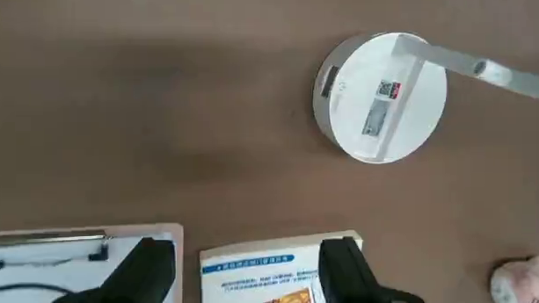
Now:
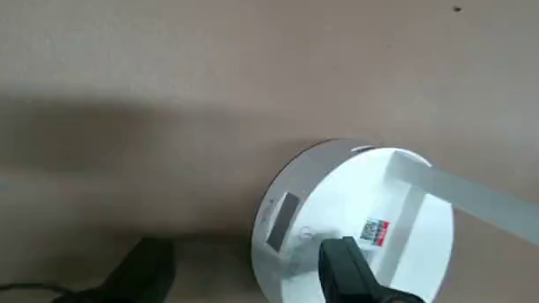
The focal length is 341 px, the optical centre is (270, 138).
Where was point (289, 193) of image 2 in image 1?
[333, 66]
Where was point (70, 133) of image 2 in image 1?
[211, 39]
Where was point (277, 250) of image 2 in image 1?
[326, 98]
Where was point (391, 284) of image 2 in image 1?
[401, 122]
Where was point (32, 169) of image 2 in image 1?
[196, 60]
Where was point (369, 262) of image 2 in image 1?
[387, 109]
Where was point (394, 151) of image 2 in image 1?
[399, 35]
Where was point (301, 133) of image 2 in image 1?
[340, 29]
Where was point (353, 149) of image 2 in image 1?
[371, 36]
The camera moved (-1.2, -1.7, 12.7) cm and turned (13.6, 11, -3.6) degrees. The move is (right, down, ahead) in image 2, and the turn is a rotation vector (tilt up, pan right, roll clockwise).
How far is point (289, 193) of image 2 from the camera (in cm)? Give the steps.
Match in image 1: (333, 66)
Lens distortion: small
With the camera's turn undone = (333, 66) rotated by (-13.6, -11, 3.6) degrees = (268, 151)
Disparity in y = 151 − 193 = -42 px
Pixels from centre = 151 − 138 = 13 px
Depth = (focal length × move down − pixels from centre × move ahead) ÷ disparity = (341 × (-1.7) − 13 × 12.7) ÷ (-42) = (-579.7 − 165.1) ÷ (-42) = -744.8 ÷ (-42) = 17.7 cm
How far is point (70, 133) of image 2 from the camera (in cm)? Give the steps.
Match in image 1: (211, 39)
Lens distortion: small
With the camera's turn undone = (211, 39) rotated by (-13.6, -11, 3.6) degrees = (148, 114)
Disparity in x = 148 − 70 = 78 px
Pixels from centre = 148 − 270 = -122 px
Depth = (focal length × move right − pixels from centre × move ahead) ÷ disparity = (341 × (-1.2) − (-122) × 12.7) ÷ 78 = (-409.2 − (-1549.4)) ÷ 78 = 1140.2 ÷ 78 = 14.6 cm
